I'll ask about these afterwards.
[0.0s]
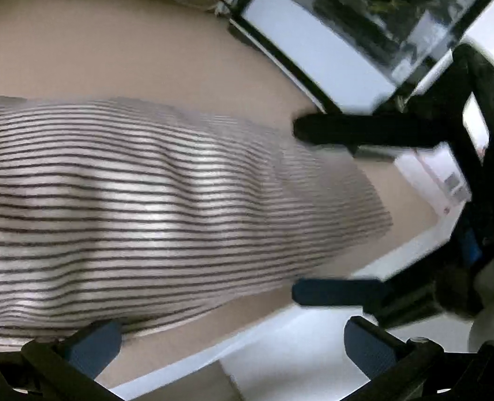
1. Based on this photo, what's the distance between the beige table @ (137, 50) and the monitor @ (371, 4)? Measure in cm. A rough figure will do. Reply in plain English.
In the real scene, the beige table @ (137, 50) and the monitor @ (371, 4) are separated by 33 cm, point to point.
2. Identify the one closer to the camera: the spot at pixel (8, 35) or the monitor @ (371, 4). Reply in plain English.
The nearer to the camera, of the spot at pixel (8, 35) and the monitor @ (371, 4), is the spot at pixel (8, 35).
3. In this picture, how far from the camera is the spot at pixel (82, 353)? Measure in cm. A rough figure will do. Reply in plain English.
The estimated depth of the spot at pixel (82, 353) from the camera is 9 cm.
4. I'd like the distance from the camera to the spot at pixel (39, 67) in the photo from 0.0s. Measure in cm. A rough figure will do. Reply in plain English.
The z-distance from the camera to the spot at pixel (39, 67) in the photo from 0.0s is 23 cm.
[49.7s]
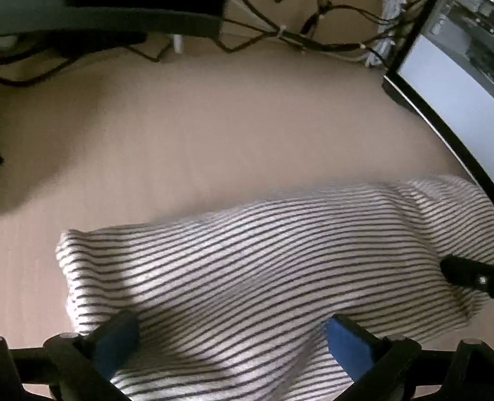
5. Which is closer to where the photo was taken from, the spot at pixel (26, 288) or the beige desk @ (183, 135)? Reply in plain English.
The nearer to the camera, of the spot at pixel (26, 288) and the beige desk @ (183, 135), is the spot at pixel (26, 288).
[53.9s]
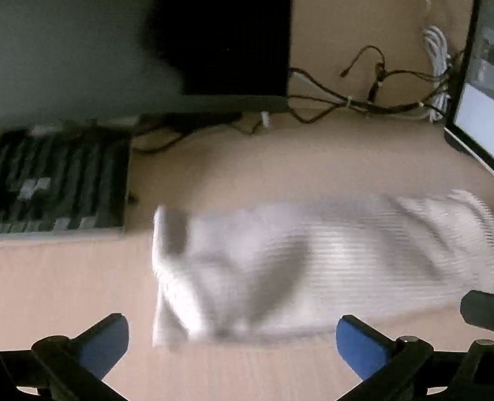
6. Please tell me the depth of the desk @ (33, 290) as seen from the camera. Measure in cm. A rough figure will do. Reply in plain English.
Looking through the camera, the desk @ (33, 290) is about 26 cm away.
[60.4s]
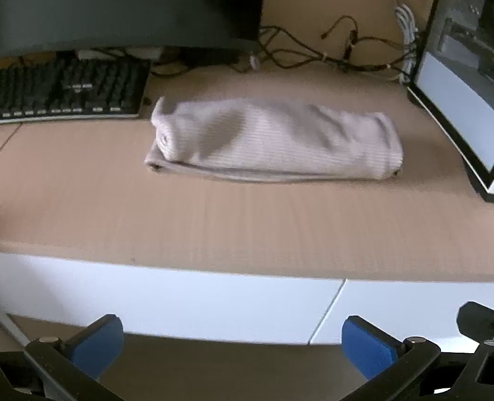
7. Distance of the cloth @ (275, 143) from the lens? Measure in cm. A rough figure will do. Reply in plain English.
The cloth @ (275, 143) lies at roughly 38 cm from the camera.
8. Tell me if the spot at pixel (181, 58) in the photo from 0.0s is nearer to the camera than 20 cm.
No
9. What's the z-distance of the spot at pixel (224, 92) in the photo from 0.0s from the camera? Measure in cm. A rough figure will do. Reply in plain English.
The spot at pixel (224, 92) in the photo from 0.0s is at a depth of 37 cm.
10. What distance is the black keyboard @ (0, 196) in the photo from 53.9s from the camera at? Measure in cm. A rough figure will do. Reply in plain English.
The distance from the camera to the black keyboard @ (0, 196) in the photo from 53.9s is 32 cm.
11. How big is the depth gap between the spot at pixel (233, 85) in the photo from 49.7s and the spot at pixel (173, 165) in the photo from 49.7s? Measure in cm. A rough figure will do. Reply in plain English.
The depth of the spot at pixel (233, 85) in the photo from 49.7s exceeds that of the spot at pixel (173, 165) in the photo from 49.7s by 11 cm.
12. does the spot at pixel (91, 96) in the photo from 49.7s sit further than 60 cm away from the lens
No
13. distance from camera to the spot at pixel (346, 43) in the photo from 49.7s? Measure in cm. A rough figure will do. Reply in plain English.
From the lens, the spot at pixel (346, 43) in the photo from 49.7s is about 52 cm away.
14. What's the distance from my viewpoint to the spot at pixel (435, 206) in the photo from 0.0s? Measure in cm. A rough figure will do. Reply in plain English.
Looking through the camera, the spot at pixel (435, 206) in the photo from 0.0s is about 58 cm away.
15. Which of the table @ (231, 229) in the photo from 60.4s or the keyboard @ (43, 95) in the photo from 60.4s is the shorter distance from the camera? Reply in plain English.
Between the keyboard @ (43, 95) in the photo from 60.4s and the table @ (231, 229) in the photo from 60.4s, the nearer to the camera turns out to be the table.
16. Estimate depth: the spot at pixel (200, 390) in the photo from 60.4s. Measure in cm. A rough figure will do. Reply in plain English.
The spot at pixel (200, 390) in the photo from 60.4s sits 92 cm from the camera.
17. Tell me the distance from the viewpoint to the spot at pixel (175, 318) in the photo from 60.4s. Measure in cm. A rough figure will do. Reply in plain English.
The z-distance from the camera to the spot at pixel (175, 318) in the photo from 60.4s is 37 cm.
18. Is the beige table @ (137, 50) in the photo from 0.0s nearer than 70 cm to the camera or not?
Yes
